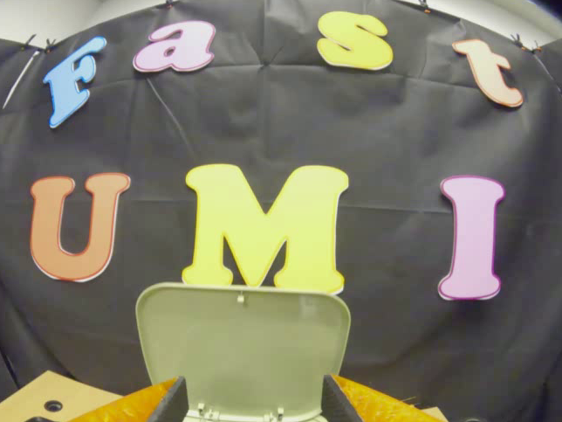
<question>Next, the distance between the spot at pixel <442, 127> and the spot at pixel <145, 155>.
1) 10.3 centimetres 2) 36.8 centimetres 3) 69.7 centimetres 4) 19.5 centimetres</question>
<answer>3)</answer>
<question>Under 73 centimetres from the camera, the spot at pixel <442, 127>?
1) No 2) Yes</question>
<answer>2)</answer>
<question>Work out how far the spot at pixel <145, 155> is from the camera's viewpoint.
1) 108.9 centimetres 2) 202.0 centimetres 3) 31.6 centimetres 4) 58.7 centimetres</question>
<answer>4)</answer>
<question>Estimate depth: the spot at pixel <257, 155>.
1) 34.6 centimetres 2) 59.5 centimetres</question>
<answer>2)</answer>
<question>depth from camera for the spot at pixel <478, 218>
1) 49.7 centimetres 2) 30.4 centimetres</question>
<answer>1)</answer>
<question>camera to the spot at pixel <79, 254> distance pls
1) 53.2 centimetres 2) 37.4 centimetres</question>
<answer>1)</answer>
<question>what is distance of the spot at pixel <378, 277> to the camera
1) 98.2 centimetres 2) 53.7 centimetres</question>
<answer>2)</answer>
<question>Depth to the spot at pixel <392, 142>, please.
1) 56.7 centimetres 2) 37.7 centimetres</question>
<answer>1)</answer>
